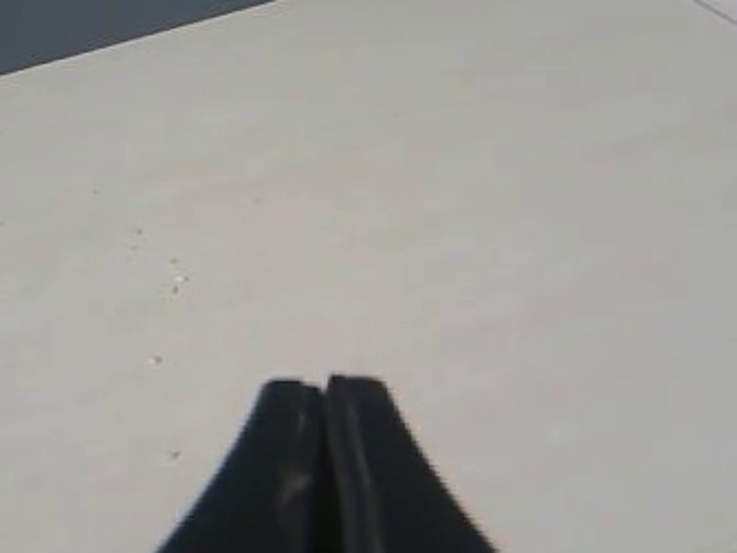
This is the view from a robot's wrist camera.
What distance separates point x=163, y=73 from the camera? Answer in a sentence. Point x=163, y=73 sits about 620 mm away.
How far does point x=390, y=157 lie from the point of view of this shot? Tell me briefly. Estimated at 513 mm.
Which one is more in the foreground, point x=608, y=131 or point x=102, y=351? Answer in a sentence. The nearer one is point x=102, y=351.
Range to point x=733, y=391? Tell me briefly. Maybe 369 mm.
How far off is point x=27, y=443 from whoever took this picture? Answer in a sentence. It's 395 mm away.
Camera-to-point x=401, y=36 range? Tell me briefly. Approximately 613 mm.
